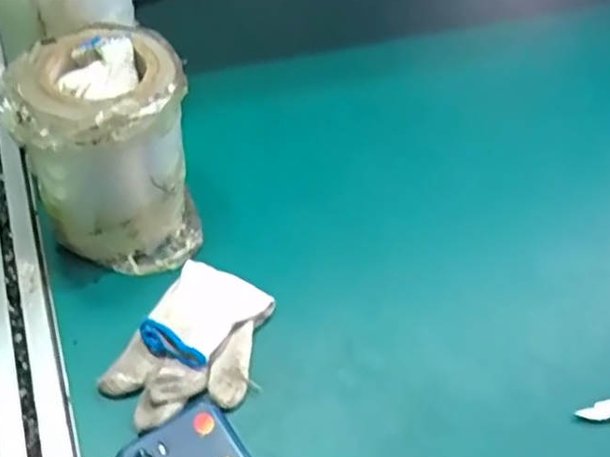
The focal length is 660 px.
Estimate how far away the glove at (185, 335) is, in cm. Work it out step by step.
Endpoints: (249, 284), (139, 432)
Physical span ≈ 13.5 cm
Span in pixels = √((249 − 139)² + (432 − 284)²) = 184 px
Depth = focal length × physical span / span in pixels = 660 × 13.5 / 184 = 48.4 cm
